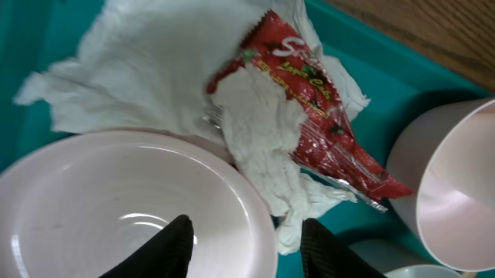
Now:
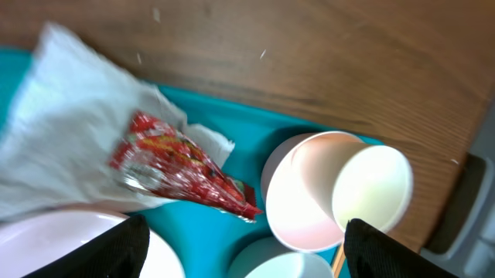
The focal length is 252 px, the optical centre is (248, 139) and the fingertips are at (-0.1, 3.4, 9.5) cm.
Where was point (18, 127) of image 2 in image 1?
[111, 17]
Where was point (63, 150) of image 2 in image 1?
[163, 57]
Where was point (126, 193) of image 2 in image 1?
[218, 133]
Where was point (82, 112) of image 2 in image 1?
[196, 12]
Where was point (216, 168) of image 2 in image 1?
[346, 122]
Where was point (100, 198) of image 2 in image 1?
[191, 131]
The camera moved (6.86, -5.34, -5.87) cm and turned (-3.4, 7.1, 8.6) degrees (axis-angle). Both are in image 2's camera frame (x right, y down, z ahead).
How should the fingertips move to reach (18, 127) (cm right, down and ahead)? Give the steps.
In image 1: (111, 17)
Lens distortion: small
Without the rotation = (111, 17) rotated by (3.4, -7.1, -8.6) degrees = (42, 14)
Disparity in y = 14 − 127 = -113 px
Pixels from centre = 14 − 139 = -125 px
Depth = (focal length × move down − pixels from centre × move ahead) ÷ disparity = (252 × (-5.34) − (-125) × (-5.87)) ÷ (-113) = (-1345.68 − 733.75) ÷ (-113) = -2079.43 ÷ (-113) = 18.4 cm
Right of the camera ≈ -17.1 cm
Down from the camera ≈ -1.0 cm
From the fingertips = (right, down, depth) − fingertips = (-17.1, -1.0, 18.4) − (-0.1, 3.4, 9.5) = (-17.0, -4.4, 8.9) cm
If I closed now, would that point be between the fingertips? no
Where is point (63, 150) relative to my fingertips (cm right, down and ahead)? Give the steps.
In image 1: (163, 57)
Lens distortion: small
Without the rotation = (163, 57) rotated by (3.4, -7.1, -8.6) degrees = (111, 52)
Disparity in y = 52 − 150 = -98 px
Pixels from centre = 52 − 139 = -87 px
Depth = (focal length × move down − pixels from centre × move ahead) ÷ disparity = (252 × (-5.34) − (-87) × (-5.87)) ÷ (-98) = (-1345.68 − 510.69) ÷ (-98) = -1856.37 ÷ (-98) = 18.9 cm
Right of the camera ≈ -14.1 cm
Down from the camera ≈ 0.8 cm
From the fingertips = (right, down, depth) − fingertips = (-14.1, 0.8, 18.9) − (-0.1, 3.4, 9.5) = (-14.0, -2.6, 9.4) cm
If I closed now, would that point be between the fingertips? no
